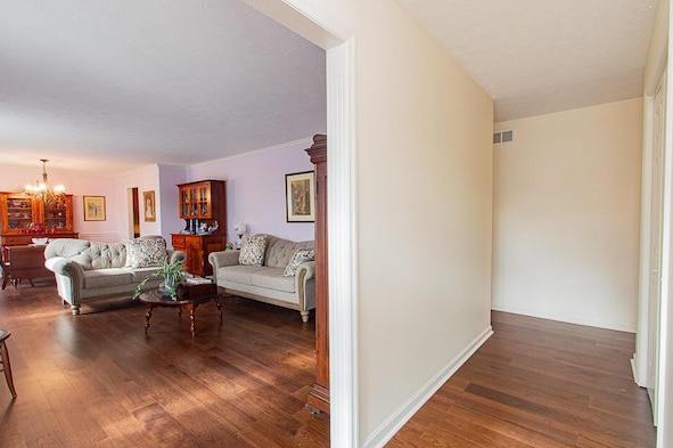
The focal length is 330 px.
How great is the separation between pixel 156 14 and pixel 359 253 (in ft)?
5.91

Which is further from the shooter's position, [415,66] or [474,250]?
[474,250]

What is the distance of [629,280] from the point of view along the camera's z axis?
12.0 feet

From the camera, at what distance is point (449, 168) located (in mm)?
2613

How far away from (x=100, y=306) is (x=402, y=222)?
16.2ft

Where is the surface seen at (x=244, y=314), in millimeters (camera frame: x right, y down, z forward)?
(-1239, 1205, 4388)

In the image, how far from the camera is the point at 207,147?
18.7ft

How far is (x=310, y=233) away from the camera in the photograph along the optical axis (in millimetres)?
5422

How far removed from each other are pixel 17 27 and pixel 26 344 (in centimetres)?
299

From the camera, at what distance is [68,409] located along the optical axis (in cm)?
216

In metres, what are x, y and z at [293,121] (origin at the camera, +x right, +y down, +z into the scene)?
(-0.56, -1.33, 4.29)

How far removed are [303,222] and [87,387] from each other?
3.54m

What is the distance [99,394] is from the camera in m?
2.35

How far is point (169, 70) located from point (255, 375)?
2564mm

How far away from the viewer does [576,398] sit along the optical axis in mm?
2375

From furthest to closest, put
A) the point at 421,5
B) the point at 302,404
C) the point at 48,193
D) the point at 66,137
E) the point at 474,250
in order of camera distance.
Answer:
the point at 48,193, the point at 66,137, the point at 474,250, the point at 302,404, the point at 421,5

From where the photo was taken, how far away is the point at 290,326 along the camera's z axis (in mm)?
3901

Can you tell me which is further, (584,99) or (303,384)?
(584,99)

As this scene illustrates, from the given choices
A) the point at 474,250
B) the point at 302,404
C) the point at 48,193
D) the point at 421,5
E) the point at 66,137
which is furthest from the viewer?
the point at 48,193

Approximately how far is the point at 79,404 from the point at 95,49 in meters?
2.47

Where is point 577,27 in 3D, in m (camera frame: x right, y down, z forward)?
(1.55, -1.26, 2.18)

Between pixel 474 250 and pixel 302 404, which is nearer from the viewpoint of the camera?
pixel 302 404

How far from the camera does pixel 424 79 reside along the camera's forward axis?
7.31 feet
